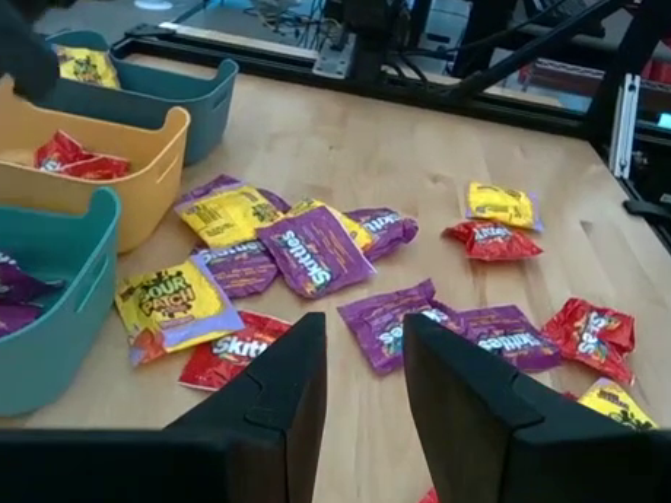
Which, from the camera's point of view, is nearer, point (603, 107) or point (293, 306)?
point (293, 306)

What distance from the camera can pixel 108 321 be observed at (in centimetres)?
32.6

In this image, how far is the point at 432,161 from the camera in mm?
600

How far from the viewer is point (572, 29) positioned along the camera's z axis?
674mm

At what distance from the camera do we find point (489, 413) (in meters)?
0.07

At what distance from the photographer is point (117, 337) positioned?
0.32 m

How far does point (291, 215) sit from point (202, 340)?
0.16 m

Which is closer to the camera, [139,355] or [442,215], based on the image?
[139,355]

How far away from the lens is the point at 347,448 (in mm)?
284

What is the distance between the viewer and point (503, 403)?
0.214 ft

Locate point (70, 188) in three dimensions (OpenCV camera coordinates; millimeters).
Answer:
(-179, -42, 316)

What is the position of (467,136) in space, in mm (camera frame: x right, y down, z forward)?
(189, -165, 681)

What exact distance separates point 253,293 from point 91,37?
400mm

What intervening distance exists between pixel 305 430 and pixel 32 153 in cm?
49.6

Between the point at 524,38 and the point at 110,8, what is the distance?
362.7 cm

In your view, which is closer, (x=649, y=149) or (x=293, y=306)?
(x=293, y=306)

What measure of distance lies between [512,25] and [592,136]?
0.49 m

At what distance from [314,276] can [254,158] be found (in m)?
0.21

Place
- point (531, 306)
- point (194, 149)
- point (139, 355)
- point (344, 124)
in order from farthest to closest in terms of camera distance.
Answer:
point (344, 124) → point (194, 149) → point (531, 306) → point (139, 355)

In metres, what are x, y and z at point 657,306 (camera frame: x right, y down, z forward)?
(0.301, 0.052, 0.442)

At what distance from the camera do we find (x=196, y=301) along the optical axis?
340mm

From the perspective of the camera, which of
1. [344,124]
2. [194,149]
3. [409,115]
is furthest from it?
[409,115]

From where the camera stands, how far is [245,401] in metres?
0.07
